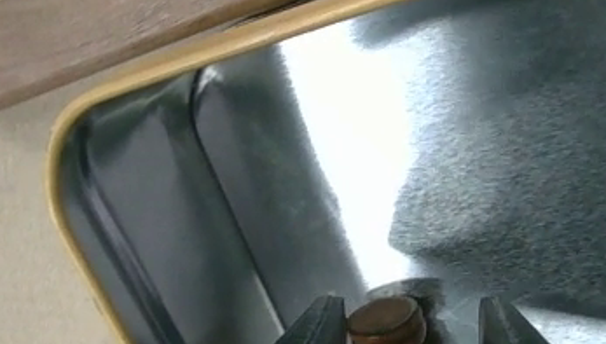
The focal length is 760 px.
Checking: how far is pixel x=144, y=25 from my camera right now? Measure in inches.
Somewhere near 5.9 inches.
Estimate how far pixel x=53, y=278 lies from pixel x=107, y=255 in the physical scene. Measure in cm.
It's about 8.8 centimetres.
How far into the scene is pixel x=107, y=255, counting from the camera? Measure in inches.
I'd say 5.3 inches.
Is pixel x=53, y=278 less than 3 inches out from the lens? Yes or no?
no
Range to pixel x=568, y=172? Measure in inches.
The camera is 5.9 inches from pixel x=568, y=172.
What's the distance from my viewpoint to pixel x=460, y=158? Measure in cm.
Pixel x=460, y=158 sits about 15.8 centimetres away.
